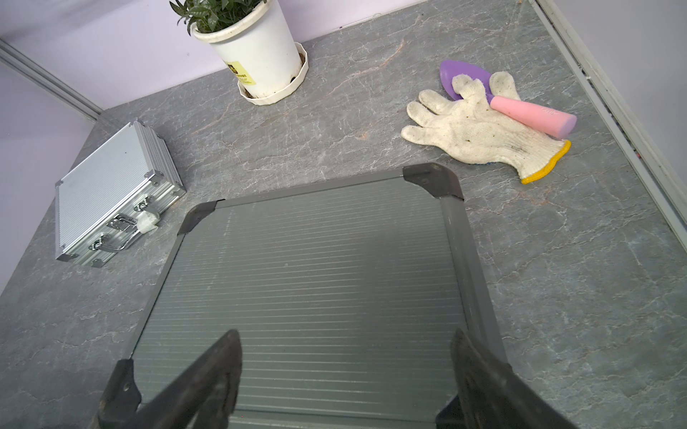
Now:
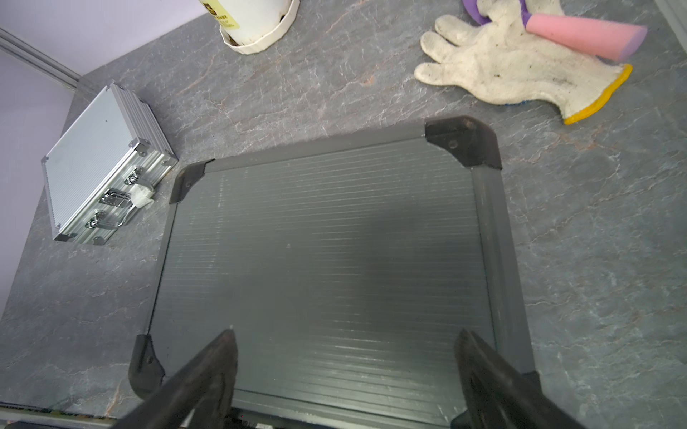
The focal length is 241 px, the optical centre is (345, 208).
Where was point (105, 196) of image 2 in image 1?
[114, 221]
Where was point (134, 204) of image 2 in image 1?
[139, 229]
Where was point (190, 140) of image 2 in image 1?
[199, 174]
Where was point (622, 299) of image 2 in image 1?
[573, 336]
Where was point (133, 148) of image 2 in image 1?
[148, 179]
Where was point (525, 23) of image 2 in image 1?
[489, 101]
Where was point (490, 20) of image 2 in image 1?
[461, 98]
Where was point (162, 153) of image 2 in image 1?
[173, 185]
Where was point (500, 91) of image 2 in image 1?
[470, 153]
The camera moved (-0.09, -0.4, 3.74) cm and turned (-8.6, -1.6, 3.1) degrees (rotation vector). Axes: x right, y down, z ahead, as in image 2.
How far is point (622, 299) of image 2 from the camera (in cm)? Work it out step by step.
In image 1: (573, 336)
Lens distortion: small, but non-square pixels can throw off triangulation
Estimated depth ≈ 20.1 cm
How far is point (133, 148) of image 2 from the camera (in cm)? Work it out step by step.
In image 1: (148, 179)
Lens distortion: small
With the camera's turn undone = (148, 179) rotated by (8.6, 1.6, -3.1) degrees = (152, 153)
Shift in x = 152 - 133 = 19 px
Pixels from centre = 152 - 345 = -193 px
Depth = (focal length · move right - pixels from centre · move ahead) / shift = (241 · (-0.09) - (-193) · 3.74) / 19 = (-21.69 - (-721.82)) / 19 = 700.13 / 19 = 36.8 cm
